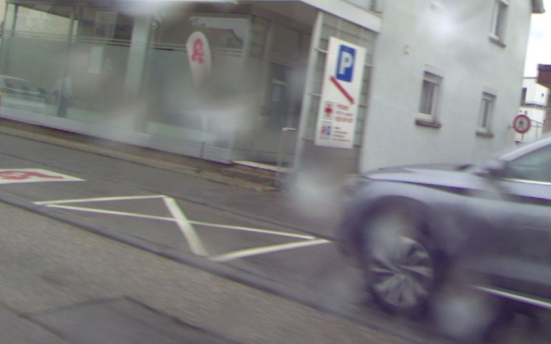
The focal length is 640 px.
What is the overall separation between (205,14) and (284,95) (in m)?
2.36

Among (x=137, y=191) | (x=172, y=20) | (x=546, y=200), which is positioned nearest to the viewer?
(x=546, y=200)

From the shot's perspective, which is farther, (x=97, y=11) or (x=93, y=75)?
(x=97, y=11)

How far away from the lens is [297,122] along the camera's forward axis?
14313 millimetres

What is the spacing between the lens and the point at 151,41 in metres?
14.5

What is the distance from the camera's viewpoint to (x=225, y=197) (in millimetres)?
9754

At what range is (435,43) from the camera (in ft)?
49.1

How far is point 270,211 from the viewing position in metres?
8.93

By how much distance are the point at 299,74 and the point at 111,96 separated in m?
4.13

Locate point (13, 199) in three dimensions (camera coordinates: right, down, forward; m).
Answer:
(-3.01, 0.29, 8.46)

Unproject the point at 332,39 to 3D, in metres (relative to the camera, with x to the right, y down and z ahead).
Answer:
(1.07, -2.41, 11.99)

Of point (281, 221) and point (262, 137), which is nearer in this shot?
point (281, 221)

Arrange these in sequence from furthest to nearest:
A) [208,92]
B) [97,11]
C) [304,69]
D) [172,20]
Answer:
[97,11]
[172,20]
[304,69]
[208,92]

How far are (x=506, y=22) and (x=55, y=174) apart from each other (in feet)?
43.8

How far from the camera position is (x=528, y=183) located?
14.0ft

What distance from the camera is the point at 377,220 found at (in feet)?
16.7

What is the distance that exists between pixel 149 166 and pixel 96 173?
5.67ft

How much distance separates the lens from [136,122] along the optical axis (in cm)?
1449

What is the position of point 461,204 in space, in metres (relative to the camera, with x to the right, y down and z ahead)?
(1.35, 0.24, 4.51)

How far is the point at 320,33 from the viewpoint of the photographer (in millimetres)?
11746

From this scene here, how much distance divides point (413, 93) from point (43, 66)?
8924 mm

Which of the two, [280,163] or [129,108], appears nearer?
[280,163]

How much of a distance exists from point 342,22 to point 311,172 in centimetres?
285
